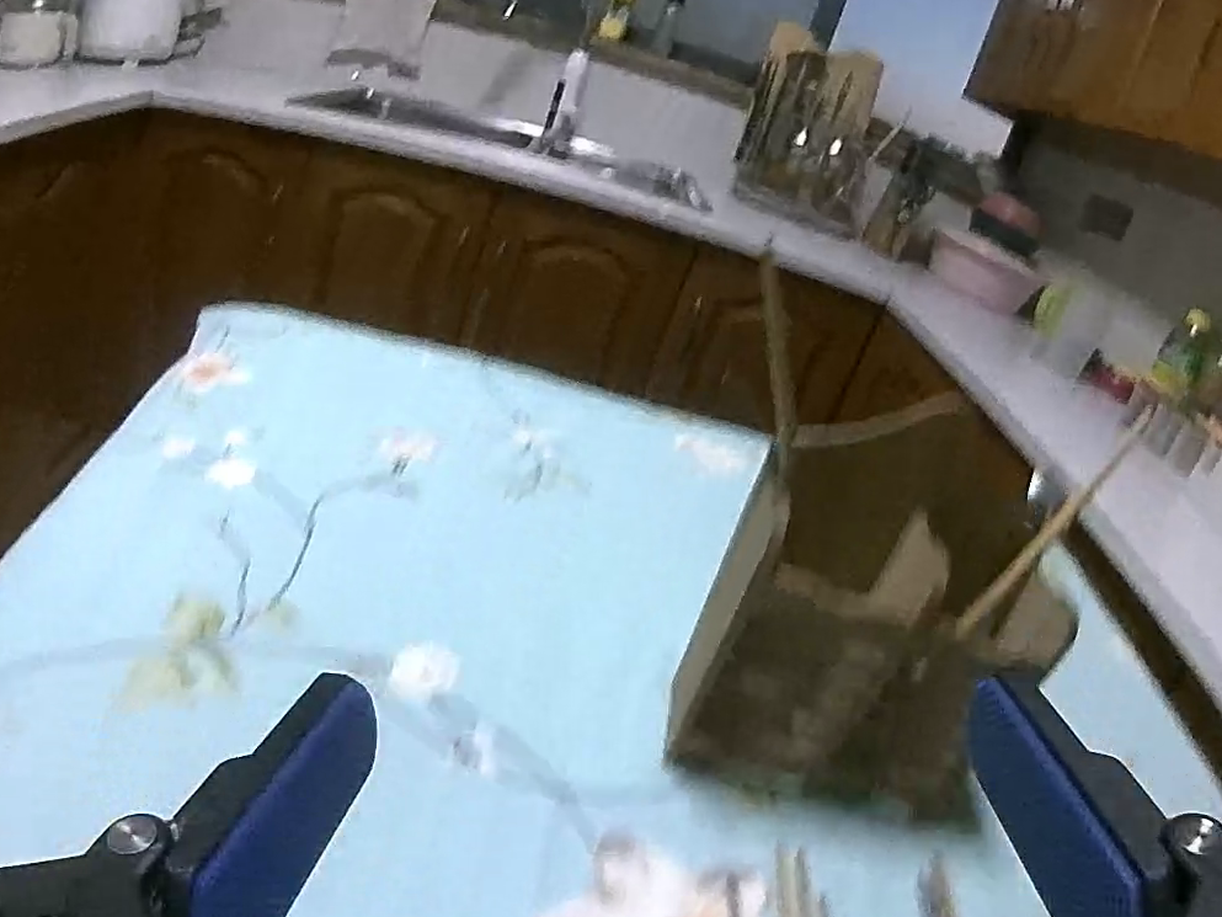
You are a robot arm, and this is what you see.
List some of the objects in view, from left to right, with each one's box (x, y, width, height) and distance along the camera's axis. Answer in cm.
metal kitchen sink: [288, 86, 423, 126]; 146.8 cm
brown utensil holder: [667, 283, 410, 538]; 29.2 cm
white container: [1036, 277, 76, 102]; 121.5 cm

